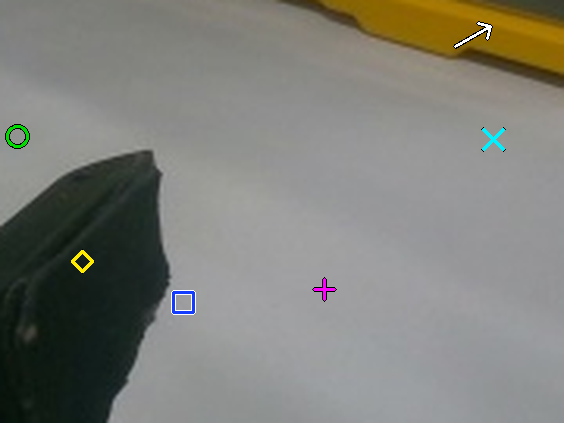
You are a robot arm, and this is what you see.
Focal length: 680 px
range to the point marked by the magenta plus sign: 8 inches
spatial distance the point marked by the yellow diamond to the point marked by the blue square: 6 inches
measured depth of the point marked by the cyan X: 10 inches
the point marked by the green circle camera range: 11 inches
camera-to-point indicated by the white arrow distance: 12 inches
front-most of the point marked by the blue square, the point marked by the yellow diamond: the point marked by the yellow diamond
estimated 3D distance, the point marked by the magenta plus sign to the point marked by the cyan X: 4 inches
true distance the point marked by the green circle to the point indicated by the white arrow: 8 inches
